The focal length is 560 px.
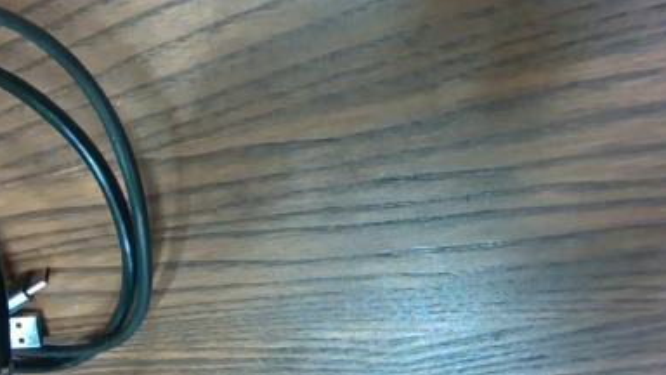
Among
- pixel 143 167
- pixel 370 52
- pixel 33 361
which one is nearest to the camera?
pixel 370 52

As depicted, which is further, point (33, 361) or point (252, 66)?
point (33, 361)

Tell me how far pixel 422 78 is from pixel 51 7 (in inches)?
3.95

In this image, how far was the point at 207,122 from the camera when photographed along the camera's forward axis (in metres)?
0.153

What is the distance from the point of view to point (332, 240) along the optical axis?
162 mm

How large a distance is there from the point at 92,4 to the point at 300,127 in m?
0.064

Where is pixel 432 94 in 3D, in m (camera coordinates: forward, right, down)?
(0.142, 0.024, -0.023)

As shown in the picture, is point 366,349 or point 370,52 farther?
point 366,349

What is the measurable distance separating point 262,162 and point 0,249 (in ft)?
0.337

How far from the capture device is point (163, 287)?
0.178m

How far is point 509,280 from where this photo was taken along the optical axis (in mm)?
159

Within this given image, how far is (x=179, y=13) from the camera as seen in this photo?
0.464 ft

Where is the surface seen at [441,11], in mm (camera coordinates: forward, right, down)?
(134, 24, -40)

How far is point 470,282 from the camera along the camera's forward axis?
16.1 cm

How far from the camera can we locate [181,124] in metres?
0.154

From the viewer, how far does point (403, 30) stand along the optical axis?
13.6cm

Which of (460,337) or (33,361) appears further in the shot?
(33,361)

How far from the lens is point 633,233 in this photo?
5.87 inches

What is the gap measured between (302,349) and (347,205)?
2.12 inches

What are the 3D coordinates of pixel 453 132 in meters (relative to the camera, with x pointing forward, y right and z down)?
(0.145, 0.029, -0.014)

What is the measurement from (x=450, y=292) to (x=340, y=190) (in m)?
0.043

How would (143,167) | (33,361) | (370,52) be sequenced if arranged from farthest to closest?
(33,361) > (143,167) > (370,52)

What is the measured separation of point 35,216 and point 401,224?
11.7 cm
